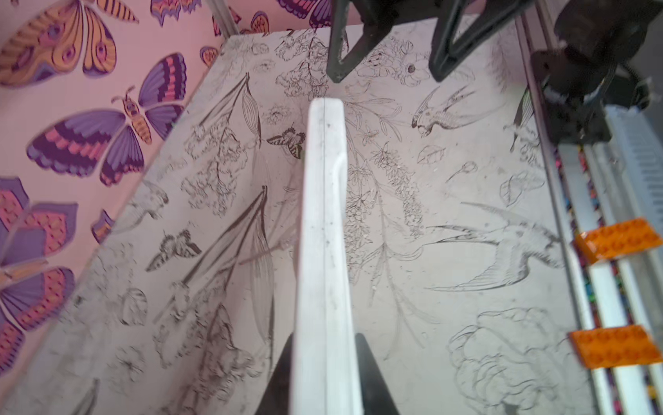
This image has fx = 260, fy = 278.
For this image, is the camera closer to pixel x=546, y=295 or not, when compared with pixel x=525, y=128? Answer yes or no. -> Yes
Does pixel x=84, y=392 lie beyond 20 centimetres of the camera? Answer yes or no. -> Yes
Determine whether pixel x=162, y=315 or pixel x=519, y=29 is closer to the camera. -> Pixel x=162, y=315
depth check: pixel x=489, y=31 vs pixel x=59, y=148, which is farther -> Pixel x=59, y=148
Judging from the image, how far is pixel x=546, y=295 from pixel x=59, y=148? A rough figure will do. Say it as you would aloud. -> Seventy-four centimetres
